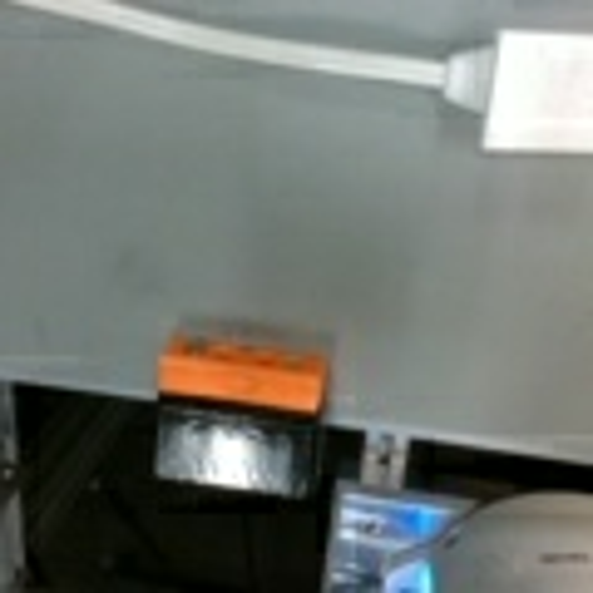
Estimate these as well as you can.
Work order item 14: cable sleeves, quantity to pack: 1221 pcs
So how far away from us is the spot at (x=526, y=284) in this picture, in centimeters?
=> Approximately 24.5 centimeters.
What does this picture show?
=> It shows a grey surface with an orange and black block-like object at its edge and a white cable running to a white box-shaped piece.
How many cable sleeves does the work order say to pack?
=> The work order says to pack 1221 pcs.
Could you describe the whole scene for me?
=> A plain grey surface fills most of the blurry view, with a white cable leading into a white rectangular piece at the upper right. An orange object with a shiny black part sits at the near edge of the surface. Below that edge it is mostly dark, with some blue-lit items and a rounded grey shape at the lower right.
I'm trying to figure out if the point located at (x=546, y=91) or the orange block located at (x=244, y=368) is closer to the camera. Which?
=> The point located at (x=546, y=91) is the nearer one.
